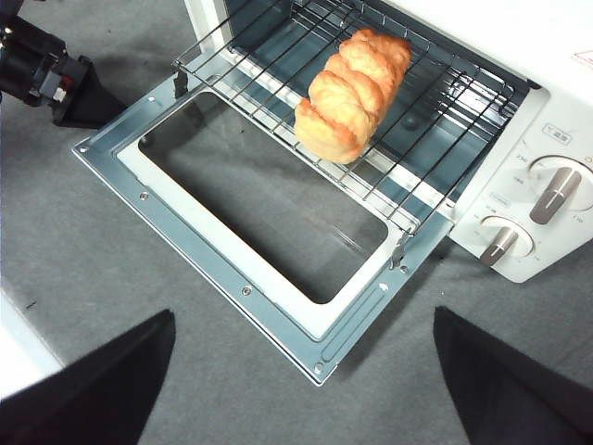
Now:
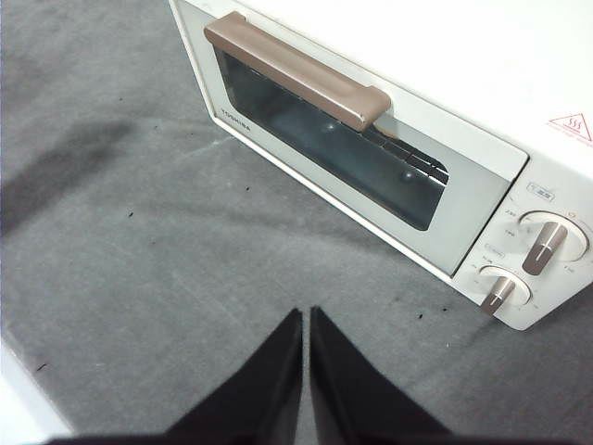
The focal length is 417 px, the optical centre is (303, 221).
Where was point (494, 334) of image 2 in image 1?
[489, 284]
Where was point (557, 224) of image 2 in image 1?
[571, 170]
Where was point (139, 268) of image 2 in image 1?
[130, 209]
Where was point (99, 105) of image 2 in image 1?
[85, 34]
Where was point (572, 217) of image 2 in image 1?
[588, 162]
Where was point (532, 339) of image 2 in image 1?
[528, 291]
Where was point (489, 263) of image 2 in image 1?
[492, 213]
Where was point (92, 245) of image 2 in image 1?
[80, 183]
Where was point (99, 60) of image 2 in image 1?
out of view
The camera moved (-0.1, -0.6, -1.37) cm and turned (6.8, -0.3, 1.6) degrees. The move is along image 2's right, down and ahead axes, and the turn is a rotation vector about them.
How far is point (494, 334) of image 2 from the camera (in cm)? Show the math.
In image 1: (489, 284)
Lens distortion: small
With the camera's turn undone = (489, 284) rotated by (-6.8, 0.3, -1.6) degrees = (499, 331)
Disparity in x = 499 - 494 = 5 px, too small to triangulate
Depth ~ 36.0 cm
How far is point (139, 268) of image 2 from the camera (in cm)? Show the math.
In image 1: (130, 209)
Lens distortion: small
With the camera's turn undone = (130, 209) rotated by (-6.8, 0.3, -1.6) degrees = (132, 263)
Disparity in x = 132 - 139 = -7 px, too small to triangulate
Depth ~ 40.8 cm
